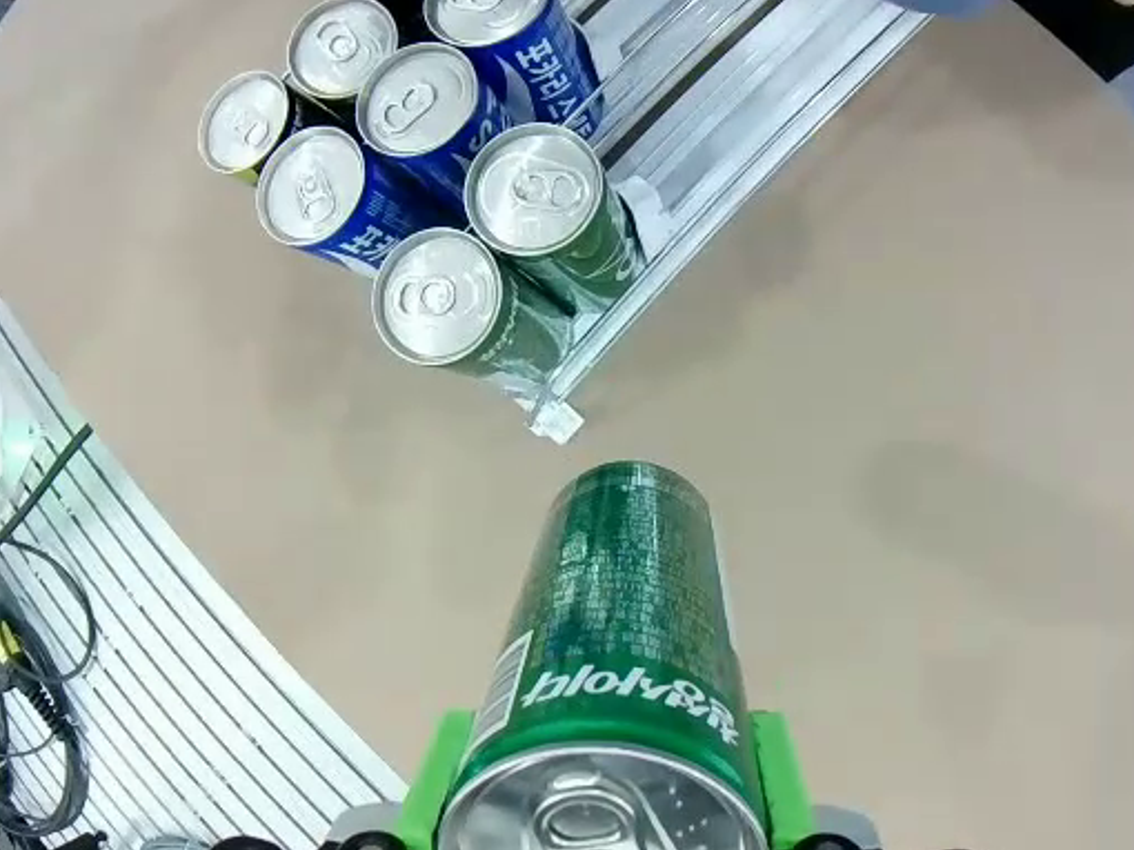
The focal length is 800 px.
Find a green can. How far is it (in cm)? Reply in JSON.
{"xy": [601, 844], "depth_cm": 10.7}
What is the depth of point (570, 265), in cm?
30.3
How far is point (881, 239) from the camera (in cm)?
38.1
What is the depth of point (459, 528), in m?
0.441
